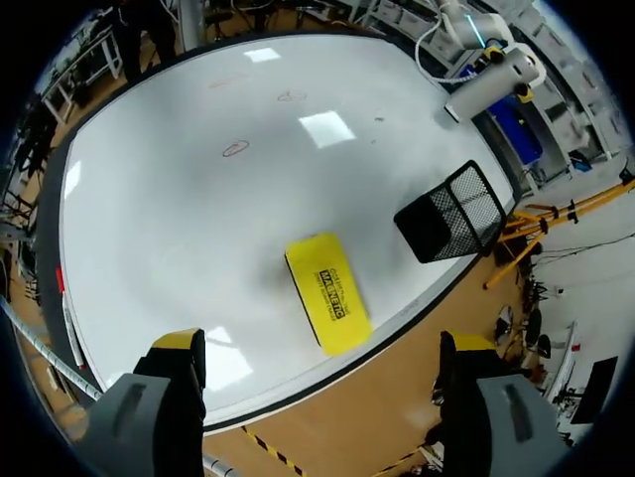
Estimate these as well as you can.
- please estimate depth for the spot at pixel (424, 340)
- 1.06 m
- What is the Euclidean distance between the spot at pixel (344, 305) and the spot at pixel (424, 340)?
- 1.19 m
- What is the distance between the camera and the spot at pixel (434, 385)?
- 1.01 m
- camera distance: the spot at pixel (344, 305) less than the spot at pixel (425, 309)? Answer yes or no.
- Yes
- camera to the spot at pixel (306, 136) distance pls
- 0.24 m
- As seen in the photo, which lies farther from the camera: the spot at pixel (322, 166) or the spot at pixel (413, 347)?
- The spot at pixel (413, 347)
